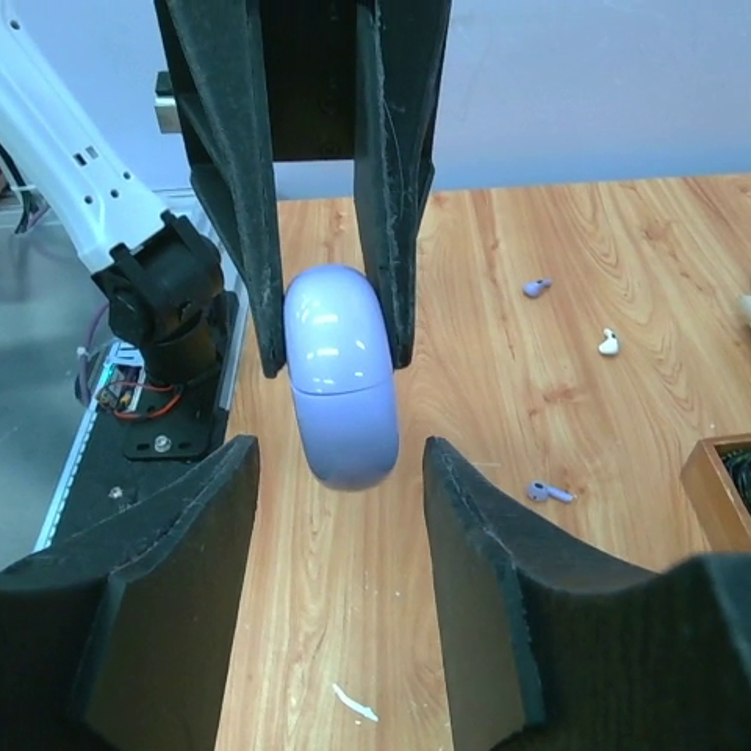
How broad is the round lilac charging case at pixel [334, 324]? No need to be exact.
~19 mm

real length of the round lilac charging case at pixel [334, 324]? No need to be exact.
~46 mm

